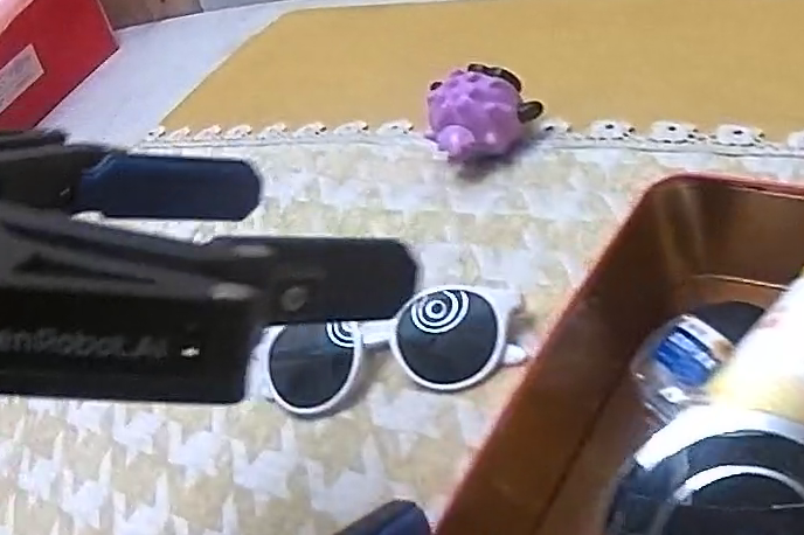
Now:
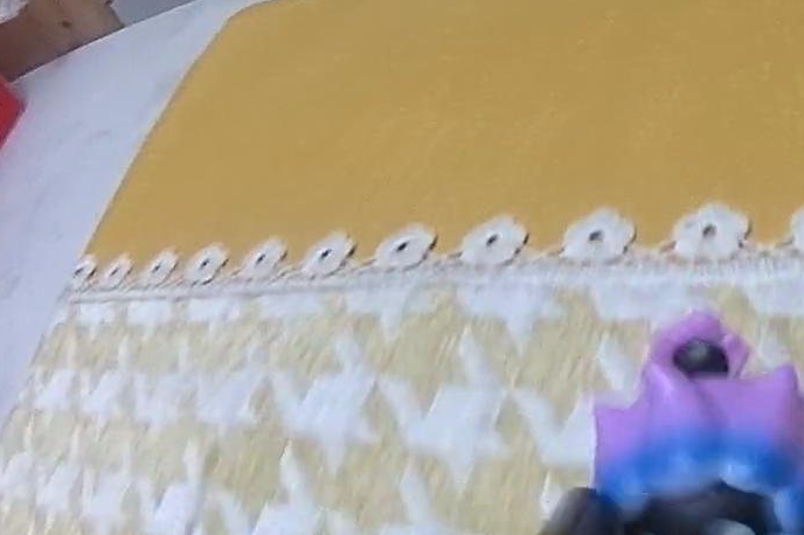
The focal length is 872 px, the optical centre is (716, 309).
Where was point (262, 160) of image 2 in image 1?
[285, 88]
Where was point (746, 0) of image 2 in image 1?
[563, 36]
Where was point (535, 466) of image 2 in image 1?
[377, 209]
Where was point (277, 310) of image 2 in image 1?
[274, 150]
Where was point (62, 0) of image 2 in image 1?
out of view
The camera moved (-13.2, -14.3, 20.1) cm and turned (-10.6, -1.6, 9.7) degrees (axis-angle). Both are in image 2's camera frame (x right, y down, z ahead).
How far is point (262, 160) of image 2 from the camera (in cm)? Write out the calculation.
Same point in image 1: (285, 88)
Lens distortion: too large to triangulate
Estimated depth ≈ 33.4 cm
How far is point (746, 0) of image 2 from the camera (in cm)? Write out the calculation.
Same point in image 1: (563, 36)
Lens distortion: too large to triangulate
Estimated depth ≈ 30.1 cm
